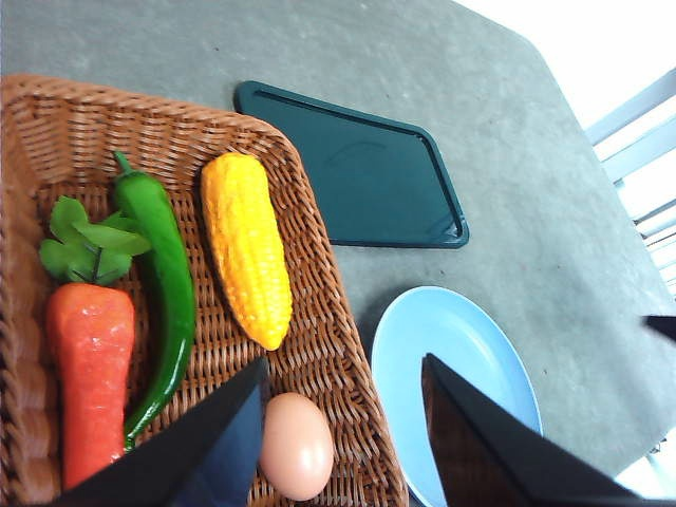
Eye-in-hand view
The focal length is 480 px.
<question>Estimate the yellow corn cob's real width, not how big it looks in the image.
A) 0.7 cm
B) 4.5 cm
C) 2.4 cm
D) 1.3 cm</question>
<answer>B) 4.5 cm</answer>
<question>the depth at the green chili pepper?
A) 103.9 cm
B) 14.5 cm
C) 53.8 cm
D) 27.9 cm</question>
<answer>D) 27.9 cm</answer>
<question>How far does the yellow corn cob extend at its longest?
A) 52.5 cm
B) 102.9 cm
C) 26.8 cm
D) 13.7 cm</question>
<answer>D) 13.7 cm</answer>
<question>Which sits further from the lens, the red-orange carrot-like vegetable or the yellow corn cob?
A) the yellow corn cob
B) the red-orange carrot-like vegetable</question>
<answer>A) the yellow corn cob</answer>
